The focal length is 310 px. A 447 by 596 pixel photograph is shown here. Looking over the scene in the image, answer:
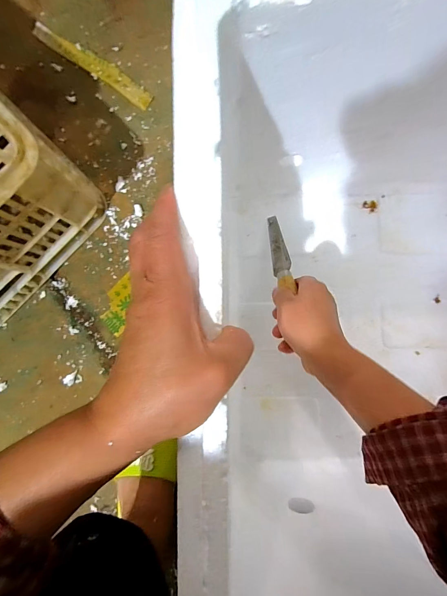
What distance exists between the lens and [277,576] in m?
0.27

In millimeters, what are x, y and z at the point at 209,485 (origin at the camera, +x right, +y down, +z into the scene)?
(-8, 103, 171)

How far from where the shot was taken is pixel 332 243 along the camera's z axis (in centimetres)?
45.8

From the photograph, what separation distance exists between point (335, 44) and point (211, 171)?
134 millimetres

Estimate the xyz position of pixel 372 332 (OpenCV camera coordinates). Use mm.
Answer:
(219, 51, 458)

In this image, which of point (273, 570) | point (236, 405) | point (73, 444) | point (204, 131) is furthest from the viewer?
point (236, 405)

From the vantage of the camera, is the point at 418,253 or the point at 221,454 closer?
the point at 221,454

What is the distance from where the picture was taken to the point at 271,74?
242 mm

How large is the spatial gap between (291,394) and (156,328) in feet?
1.14

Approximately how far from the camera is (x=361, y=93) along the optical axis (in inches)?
10.36

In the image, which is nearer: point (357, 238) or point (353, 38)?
point (353, 38)

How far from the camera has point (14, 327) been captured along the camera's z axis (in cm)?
48.4

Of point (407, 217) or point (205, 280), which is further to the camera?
point (407, 217)

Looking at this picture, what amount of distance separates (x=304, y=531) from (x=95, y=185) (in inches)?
21.01

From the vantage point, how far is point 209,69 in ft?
0.59

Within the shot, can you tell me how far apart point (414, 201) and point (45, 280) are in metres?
0.57

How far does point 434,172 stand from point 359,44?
271 millimetres

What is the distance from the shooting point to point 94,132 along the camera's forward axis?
1.629 feet

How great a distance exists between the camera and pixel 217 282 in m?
0.17

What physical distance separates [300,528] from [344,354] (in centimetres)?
20.9

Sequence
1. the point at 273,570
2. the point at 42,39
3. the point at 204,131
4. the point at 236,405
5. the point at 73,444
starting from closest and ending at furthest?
1. the point at 73,444
2. the point at 204,131
3. the point at 273,570
4. the point at 236,405
5. the point at 42,39

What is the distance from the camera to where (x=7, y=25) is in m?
0.50

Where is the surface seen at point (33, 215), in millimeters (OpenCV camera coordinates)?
(-230, -100, 378)
